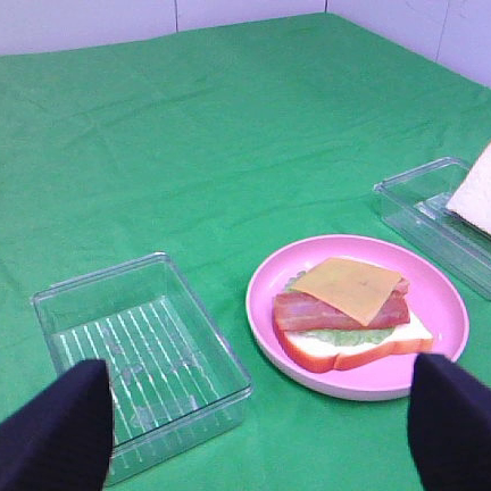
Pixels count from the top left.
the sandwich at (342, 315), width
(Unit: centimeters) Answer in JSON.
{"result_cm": 13.0}

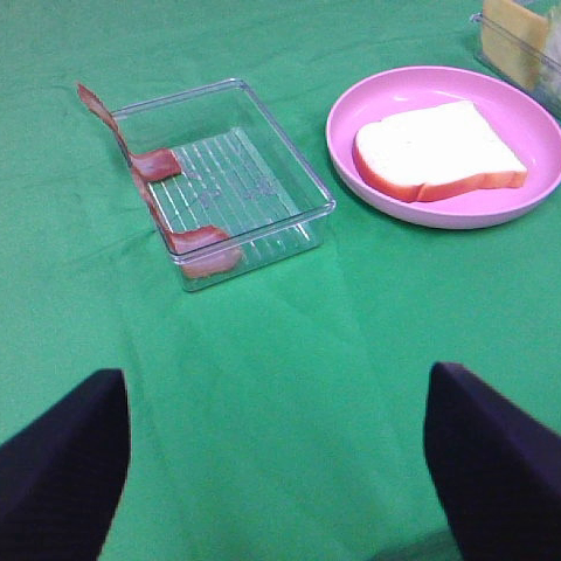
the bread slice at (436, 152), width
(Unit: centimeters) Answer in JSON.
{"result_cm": 13.3}

